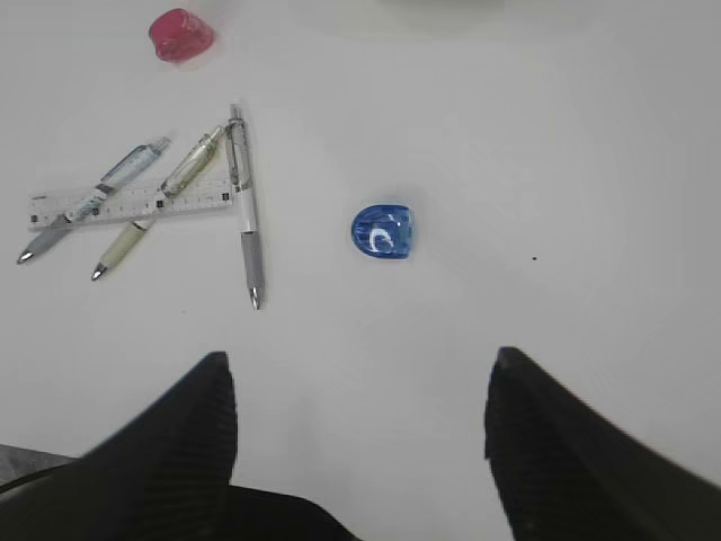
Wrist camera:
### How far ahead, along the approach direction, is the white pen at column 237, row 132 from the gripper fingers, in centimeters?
30.2cm or so.

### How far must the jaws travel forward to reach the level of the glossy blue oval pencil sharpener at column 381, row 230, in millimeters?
243mm from the fingertips.

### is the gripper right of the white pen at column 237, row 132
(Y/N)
Y.

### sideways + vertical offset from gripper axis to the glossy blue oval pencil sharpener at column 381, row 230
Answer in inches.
Move 0.8in right and 2.7in down.

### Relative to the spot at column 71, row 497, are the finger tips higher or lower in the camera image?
The finger tips are higher in the camera image.

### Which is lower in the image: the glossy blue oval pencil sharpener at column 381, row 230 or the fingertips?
The fingertips are lower in the image.

